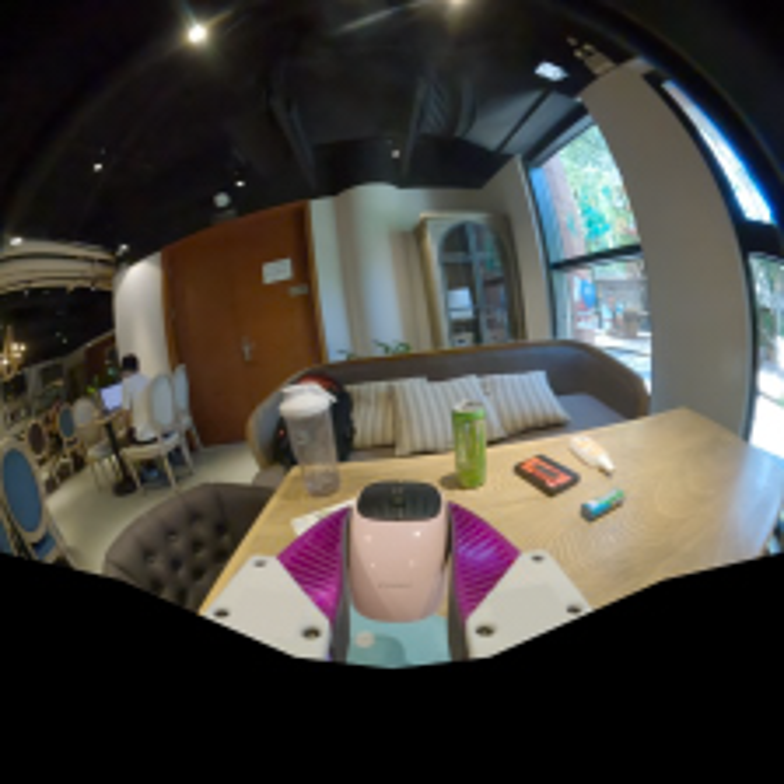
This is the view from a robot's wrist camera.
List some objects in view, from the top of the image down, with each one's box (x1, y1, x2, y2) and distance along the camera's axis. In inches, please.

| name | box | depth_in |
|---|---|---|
| glass door cabinet | [416, 214, 522, 346] | 99.3 |
| brown sofa | [245, 340, 651, 486] | 51.6 |
| blue white chair | [172, 364, 203, 452] | 97.2 |
| striped pillow | [483, 371, 570, 434] | 50.6 |
| striped pillow | [392, 374, 508, 455] | 52.3 |
| black backpack | [273, 374, 357, 469] | 51.3 |
| blue white chair | [122, 374, 192, 494] | 77.2 |
| striped pillow | [346, 382, 396, 448] | 58.2 |
| green can | [452, 402, 486, 490] | 19.5 |
| black and orange box | [514, 455, 581, 497] | 18.9 |
| brown tufted armchair | [102, 483, 273, 609] | 21.0 |
| blue green tube | [581, 490, 626, 522] | 14.3 |

